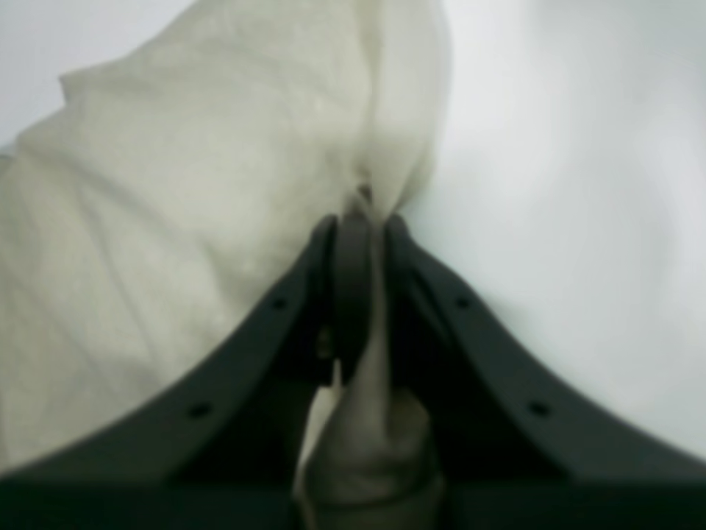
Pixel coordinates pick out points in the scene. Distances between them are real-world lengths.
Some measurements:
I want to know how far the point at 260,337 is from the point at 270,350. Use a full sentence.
In the real scene, the point at 260,337 and the point at 270,350 are separated by 0.5 cm, point to point.
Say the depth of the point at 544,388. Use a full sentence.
In camera coordinates, the point at 544,388 has a depth of 6.1 cm.
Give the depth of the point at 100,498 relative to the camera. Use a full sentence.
The camera is separated from the point at 100,498 by 4.1 cm.
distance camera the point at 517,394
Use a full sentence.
The point at 517,394 has a depth from the camera of 6.0 cm.
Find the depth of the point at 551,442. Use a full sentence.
The image puts the point at 551,442 at a depth of 5.1 cm.
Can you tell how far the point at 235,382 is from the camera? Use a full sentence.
From the viewpoint of this photo, the point at 235,382 is 6.5 cm away.
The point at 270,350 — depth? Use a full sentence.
The distance between the lens and the point at 270,350 is 7.2 cm.
